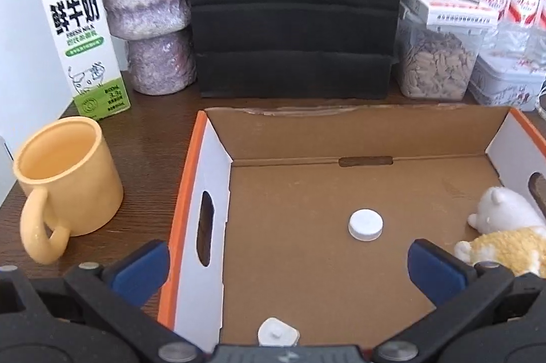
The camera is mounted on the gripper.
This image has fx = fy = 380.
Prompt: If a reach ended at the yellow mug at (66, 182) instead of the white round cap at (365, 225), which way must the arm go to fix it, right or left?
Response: Right

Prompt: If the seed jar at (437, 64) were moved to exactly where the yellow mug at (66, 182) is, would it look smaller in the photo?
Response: No

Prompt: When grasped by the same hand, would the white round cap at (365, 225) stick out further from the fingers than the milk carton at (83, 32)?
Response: No

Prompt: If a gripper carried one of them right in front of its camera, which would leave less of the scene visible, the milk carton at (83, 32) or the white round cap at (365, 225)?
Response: The milk carton

